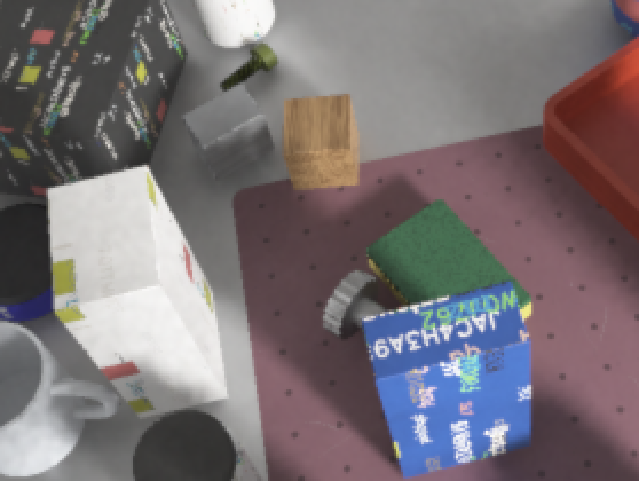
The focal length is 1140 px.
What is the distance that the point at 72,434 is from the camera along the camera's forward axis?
0.793 m

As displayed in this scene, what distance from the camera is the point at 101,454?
0.795 m

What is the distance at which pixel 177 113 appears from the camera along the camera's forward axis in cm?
92.9

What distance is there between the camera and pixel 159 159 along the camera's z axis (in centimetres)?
90.9

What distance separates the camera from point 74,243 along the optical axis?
67.6cm

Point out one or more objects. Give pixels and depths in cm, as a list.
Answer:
- block (230, 131): 85.2 cm
- can (10, 264): 84.0 cm
- box (454, 376): 62.4 cm

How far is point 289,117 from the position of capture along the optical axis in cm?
84.7

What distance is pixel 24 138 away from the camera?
0.828 m

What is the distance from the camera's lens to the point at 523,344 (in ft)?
1.989
